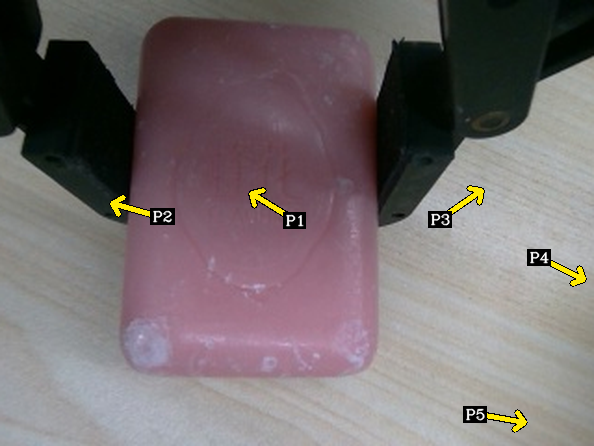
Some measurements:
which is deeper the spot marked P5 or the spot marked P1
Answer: the spot marked P5
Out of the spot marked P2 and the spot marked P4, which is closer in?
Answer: the spot marked P2
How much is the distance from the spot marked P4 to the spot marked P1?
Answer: 10.3 centimetres
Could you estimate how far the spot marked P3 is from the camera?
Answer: 11.8 centimetres
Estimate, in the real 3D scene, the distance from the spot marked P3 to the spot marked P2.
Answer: 9.9 centimetres
